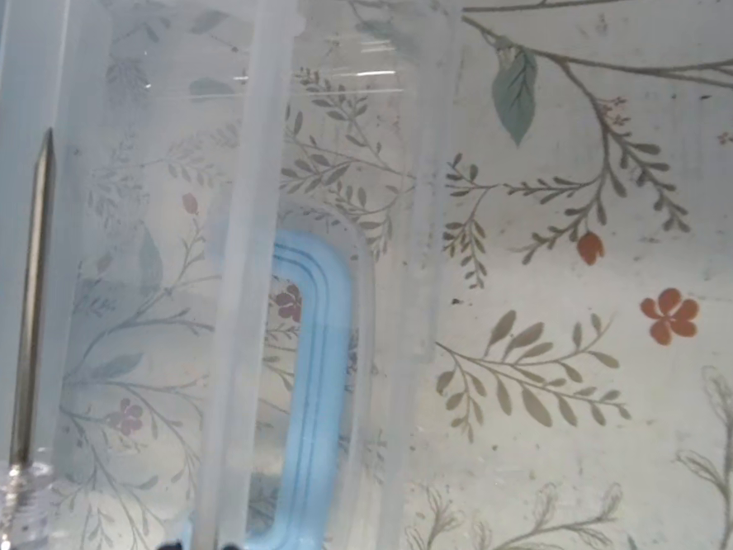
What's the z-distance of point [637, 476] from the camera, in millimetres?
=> 223 mm
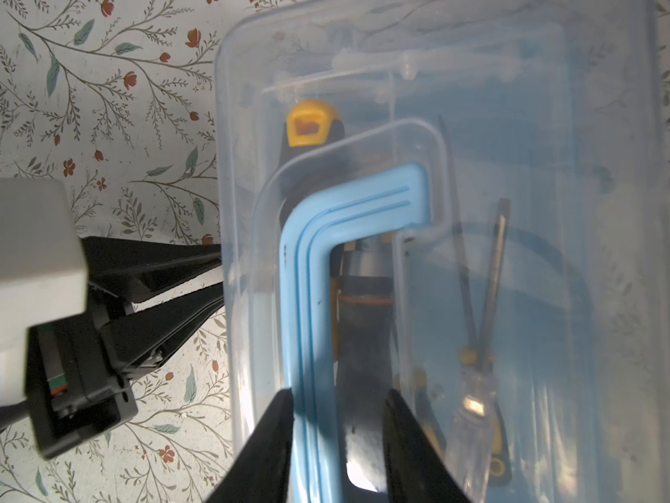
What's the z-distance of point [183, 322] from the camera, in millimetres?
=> 152 mm
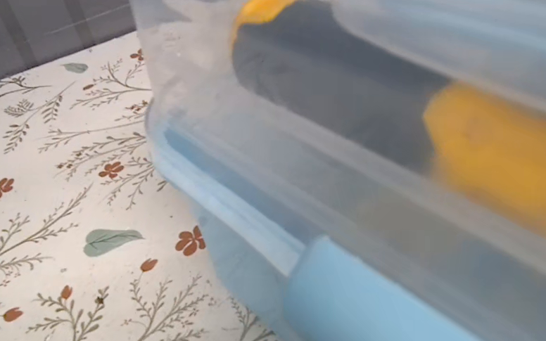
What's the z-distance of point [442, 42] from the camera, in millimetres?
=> 87 mm
